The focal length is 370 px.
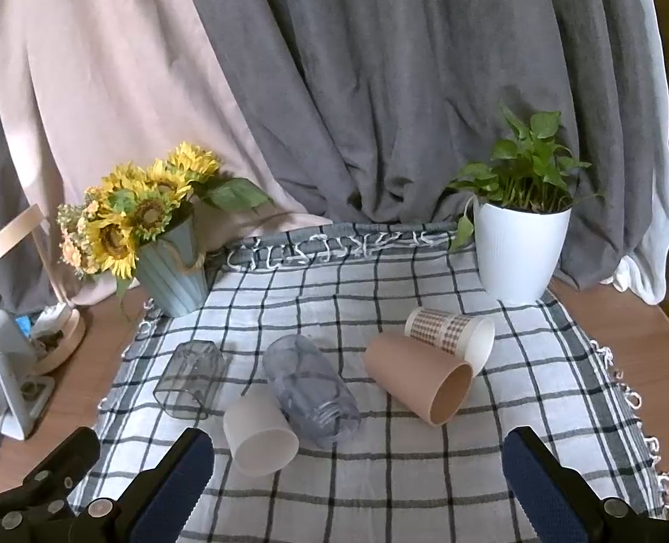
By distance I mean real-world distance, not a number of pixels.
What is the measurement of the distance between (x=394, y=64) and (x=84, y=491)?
27.30 inches

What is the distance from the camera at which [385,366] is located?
1.205 feet

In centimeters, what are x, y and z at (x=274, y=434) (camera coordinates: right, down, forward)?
(-5.8, 15.1, 31.6)

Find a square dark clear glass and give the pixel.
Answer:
[190, 377]

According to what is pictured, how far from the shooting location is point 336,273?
2.026 ft

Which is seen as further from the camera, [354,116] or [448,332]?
[354,116]

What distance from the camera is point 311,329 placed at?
20.07 inches

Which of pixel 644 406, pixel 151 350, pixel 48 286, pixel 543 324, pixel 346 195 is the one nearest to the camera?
pixel 644 406

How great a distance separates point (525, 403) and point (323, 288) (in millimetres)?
355

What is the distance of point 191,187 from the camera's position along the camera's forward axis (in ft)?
1.586

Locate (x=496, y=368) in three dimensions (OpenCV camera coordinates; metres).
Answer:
(0.193, 0.111, 0.393)

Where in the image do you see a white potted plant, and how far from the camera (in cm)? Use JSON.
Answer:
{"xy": [520, 253], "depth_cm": 43.0}

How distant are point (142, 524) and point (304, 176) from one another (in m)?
0.645

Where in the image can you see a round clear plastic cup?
(310,390)

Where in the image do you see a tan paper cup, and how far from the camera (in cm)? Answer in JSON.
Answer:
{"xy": [420, 377], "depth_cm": 33.1}

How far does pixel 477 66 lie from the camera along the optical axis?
0.457 meters

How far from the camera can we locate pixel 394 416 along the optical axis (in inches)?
14.36

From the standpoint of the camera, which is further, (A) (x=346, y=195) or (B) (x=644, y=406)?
(A) (x=346, y=195)

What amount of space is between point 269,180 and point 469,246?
387 millimetres

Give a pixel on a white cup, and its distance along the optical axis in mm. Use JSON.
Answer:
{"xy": [259, 434], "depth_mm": 306}

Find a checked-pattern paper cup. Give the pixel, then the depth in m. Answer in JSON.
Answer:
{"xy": [449, 331], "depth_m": 0.382}

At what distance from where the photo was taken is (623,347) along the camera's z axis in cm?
38.0

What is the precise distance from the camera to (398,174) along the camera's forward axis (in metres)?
0.557
